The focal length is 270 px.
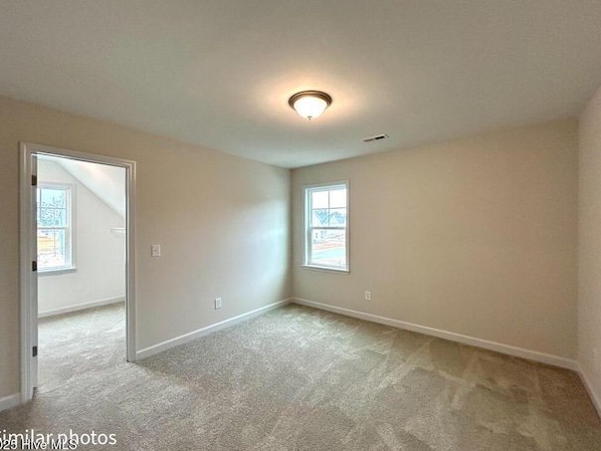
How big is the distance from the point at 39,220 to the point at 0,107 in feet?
9.55

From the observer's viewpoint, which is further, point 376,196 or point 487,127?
point 376,196

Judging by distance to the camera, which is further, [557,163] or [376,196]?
[376,196]

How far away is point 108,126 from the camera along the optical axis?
262cm

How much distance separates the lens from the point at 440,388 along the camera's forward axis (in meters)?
2.32

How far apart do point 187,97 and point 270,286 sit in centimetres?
310

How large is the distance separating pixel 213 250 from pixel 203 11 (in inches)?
108

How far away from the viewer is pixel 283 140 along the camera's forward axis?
3.27 metres

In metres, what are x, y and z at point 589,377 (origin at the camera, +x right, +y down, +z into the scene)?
(2.39, 1.26, 2.31)

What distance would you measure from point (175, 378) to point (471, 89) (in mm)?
3425

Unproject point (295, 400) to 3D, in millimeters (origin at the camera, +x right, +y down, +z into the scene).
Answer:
(-46, 1388, 2146)

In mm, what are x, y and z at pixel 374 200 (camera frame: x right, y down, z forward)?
(1061, -357, 3944)

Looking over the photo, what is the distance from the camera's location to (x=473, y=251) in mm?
3184

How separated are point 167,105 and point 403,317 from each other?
3658 mm

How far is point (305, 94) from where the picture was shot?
2.07 meters

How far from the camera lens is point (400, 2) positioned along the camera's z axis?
49.6 inches

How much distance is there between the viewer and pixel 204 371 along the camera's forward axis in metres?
2.56

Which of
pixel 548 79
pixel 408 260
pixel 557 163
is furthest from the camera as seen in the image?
pixel 408 260

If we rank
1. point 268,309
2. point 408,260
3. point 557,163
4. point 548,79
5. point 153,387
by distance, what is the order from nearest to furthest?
1. point 548,79
2. point 153,387
3. point 557,163
4. point 408,260
5. point 268,309

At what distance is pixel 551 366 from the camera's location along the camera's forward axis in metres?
2.71

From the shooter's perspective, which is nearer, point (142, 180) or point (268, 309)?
point (142, 180)

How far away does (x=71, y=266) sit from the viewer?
4.38m

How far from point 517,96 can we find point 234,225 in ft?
10.9
